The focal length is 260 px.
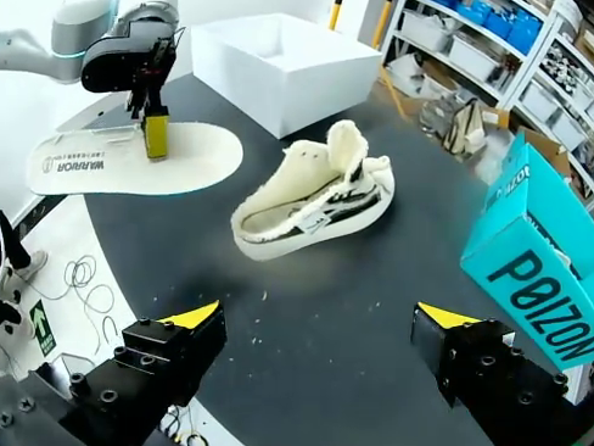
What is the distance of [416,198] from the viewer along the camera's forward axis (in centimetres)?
43.2

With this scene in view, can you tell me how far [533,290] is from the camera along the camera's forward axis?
257 mm

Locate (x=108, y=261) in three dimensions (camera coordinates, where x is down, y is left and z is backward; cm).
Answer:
(5.7, 27.9, -30.2)

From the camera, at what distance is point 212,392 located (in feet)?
0.782

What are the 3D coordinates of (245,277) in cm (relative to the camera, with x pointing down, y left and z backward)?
(6.9, 6.7, -32.0)

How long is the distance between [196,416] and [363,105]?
0.690 metres

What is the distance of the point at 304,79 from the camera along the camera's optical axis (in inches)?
15.17

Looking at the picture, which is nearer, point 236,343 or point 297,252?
point 236,343

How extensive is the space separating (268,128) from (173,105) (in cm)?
24.8

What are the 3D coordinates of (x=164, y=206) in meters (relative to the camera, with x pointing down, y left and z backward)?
(-0.024, 0.205, -0.360)

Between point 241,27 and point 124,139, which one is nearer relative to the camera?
point 124,139

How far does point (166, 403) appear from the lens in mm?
52

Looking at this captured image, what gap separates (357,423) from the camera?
0.232 m

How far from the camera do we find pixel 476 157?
57.44 inches

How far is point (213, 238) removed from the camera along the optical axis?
34.3cm

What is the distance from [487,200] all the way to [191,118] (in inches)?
25.66

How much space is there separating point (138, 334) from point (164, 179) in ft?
0.617

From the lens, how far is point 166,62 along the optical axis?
20.6 centimetres

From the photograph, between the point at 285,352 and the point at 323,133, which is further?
the point at 323,133

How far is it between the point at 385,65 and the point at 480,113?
1224 mm

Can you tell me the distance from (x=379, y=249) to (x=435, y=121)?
164.7 cm

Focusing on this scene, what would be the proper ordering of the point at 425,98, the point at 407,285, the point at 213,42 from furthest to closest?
1. the point at 425,98
2. the point at 213,42
3. the point at 407,285

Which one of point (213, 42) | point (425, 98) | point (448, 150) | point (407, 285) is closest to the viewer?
point (407, 285)
